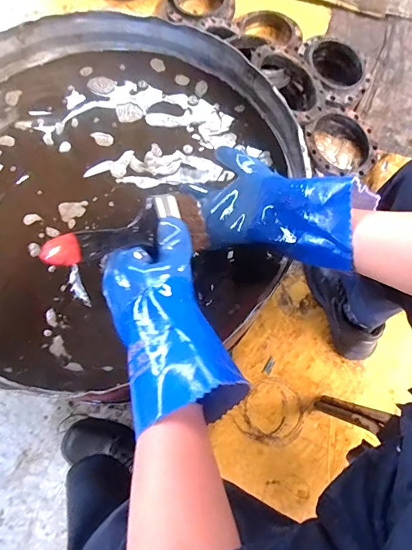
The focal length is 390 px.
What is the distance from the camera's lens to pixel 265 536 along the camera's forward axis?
367 millimetres

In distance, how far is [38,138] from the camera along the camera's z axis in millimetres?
597

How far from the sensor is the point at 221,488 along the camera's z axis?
0.281 m

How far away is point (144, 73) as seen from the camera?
2.119 feet

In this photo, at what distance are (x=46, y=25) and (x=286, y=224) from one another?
0.502m

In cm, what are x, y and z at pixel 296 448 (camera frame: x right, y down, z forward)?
(18.1, 34.8, 77.8)

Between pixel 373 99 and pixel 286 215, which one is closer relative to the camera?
pixel 286 215

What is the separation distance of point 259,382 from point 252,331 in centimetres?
11.2

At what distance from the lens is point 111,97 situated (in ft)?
2.070

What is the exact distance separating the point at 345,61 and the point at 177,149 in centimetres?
68.1

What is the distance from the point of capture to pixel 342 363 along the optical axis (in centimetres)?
82.8

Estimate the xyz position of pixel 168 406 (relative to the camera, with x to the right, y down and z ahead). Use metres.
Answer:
(-0.027, 0.097, 0.286)

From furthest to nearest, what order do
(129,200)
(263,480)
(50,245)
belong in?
(263,480)
(129,200)
(50,245)

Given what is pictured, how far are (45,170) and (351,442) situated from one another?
75.0 cm

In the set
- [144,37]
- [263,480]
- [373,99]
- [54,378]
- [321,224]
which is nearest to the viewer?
[321,224]

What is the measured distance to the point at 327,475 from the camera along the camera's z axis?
0.761 metres

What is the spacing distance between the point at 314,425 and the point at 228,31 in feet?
3.213

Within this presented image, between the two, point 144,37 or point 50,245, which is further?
point 144,37

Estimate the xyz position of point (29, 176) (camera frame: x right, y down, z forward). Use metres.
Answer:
(-0.263, -0.147, 0.580)

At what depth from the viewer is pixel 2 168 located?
582mm

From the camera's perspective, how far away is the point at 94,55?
650 mm

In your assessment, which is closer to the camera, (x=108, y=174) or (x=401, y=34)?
(x=108, y=174)

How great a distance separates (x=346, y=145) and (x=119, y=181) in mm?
637
